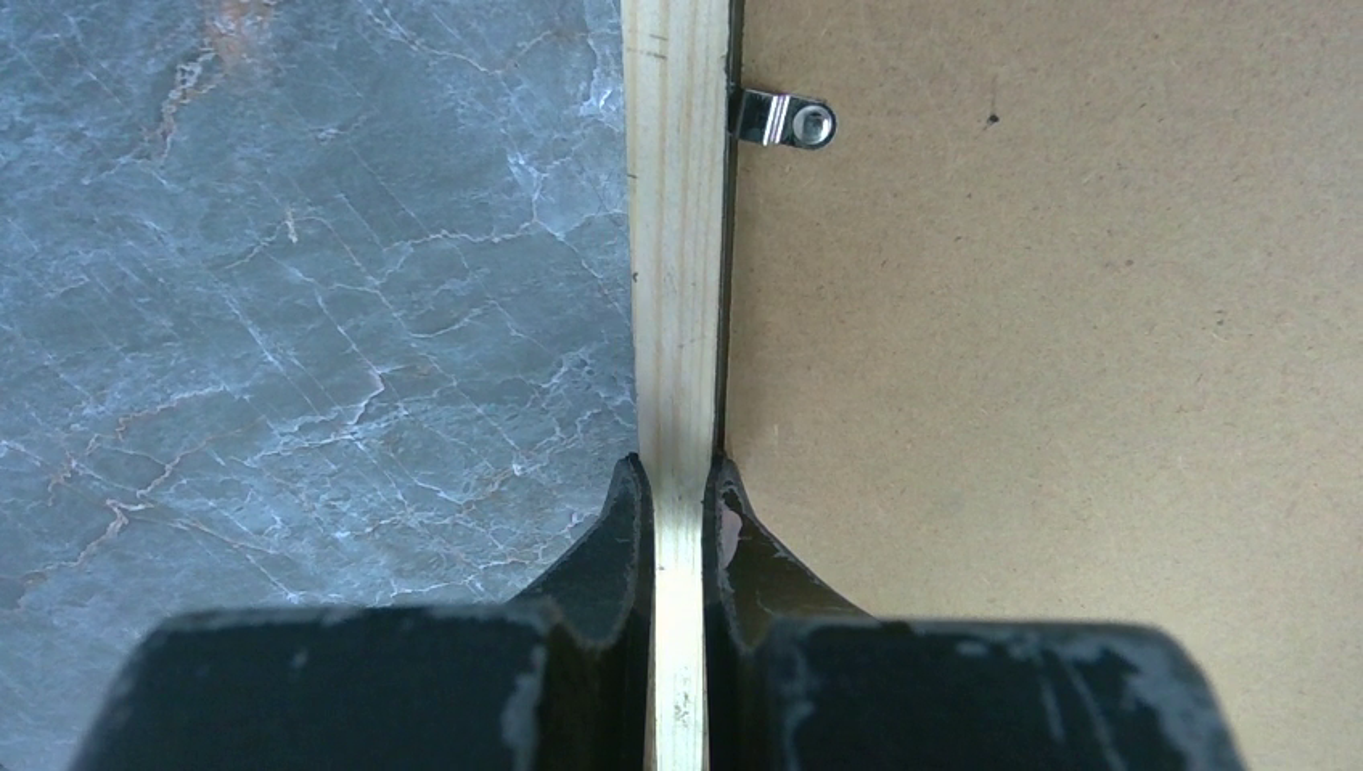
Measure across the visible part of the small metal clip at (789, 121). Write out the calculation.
True span ≈ 1.7 cm
Opposite edges: (730, 113), (835, 128)
Span in pixels = √((835 - 730)² + (128 - 113)²) = 106 px
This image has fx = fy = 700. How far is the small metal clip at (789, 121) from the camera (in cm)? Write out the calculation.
Depth = focal length · true span / span in pixels = 700 · 1.7 / 106 = 11.2 cm
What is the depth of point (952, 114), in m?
0.111
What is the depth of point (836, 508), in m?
0.165
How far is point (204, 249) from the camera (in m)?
0.144
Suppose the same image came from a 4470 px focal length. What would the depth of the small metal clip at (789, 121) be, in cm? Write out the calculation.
Depth = focal length · true span / span in pixels = 4470 · 1.7 / 106 = 71.7 cm
